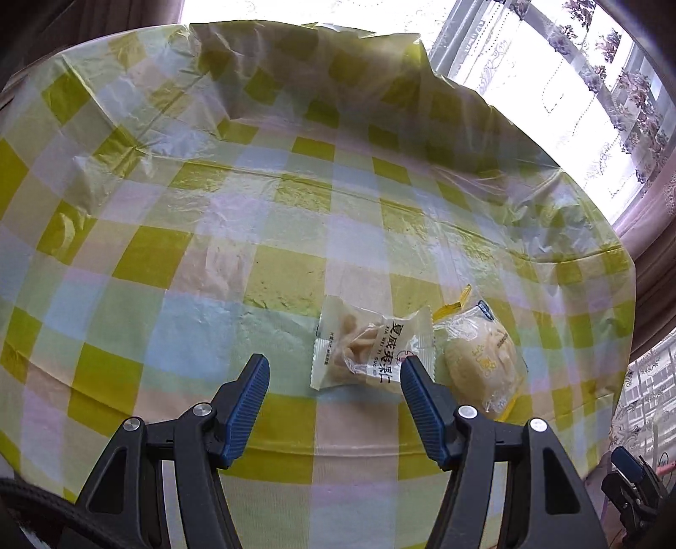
Input: Going by depth from the camera, is the point at x=507, y=297 the nearer one relative to the point at x=314, y=475?
Output: No
Input: Camera-wise, the pale round pastry seen at x=484, y=359 or the point at x=129, y=353, which is closer?
Output: The point at x=129, y=353
Input: What's the depth to the checked tablecloth seen at x=211, y=262?
Output: 18.1 centimeters
Input: How much distance separates the camera from the point at x=450, y=183?
Output: 38.3 centimeters
Input: depth from camera for the point at x=248, y=180
Output: 24.2 centimeters
Input: Depth of the point at x=137, y=270 from the viewer?
Output: 15.8 centimeters
Input: How far is the point at x=356, y=338 from where the picture was taken?
Output: 15.9 centimeters
